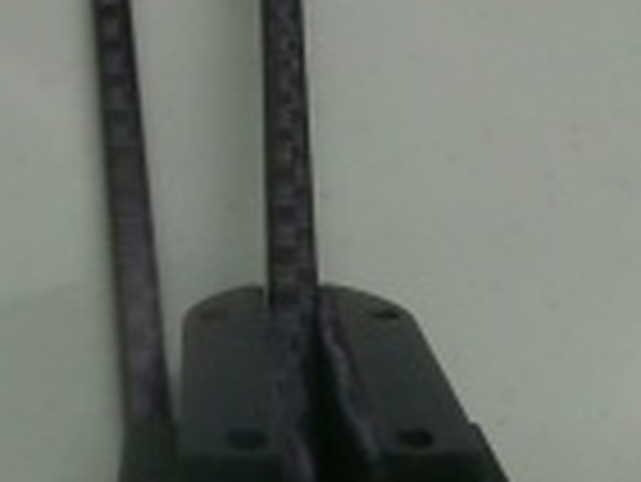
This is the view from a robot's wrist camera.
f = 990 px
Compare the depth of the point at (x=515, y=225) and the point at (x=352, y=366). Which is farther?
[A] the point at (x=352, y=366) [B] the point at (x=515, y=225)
[B] the point at (x=515, y=225)
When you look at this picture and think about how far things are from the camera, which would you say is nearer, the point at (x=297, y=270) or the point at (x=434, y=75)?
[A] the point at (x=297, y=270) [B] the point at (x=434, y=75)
[A] the point at (x=297, y=270)
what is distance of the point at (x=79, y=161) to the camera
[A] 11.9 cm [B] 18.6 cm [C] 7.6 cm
[A] 11.9 cm
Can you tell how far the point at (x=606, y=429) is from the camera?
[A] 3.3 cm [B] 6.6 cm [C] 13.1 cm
[C] 13.1 cm
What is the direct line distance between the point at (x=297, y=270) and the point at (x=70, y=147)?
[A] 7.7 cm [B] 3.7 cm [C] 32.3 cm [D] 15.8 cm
[B] 3.7 cm
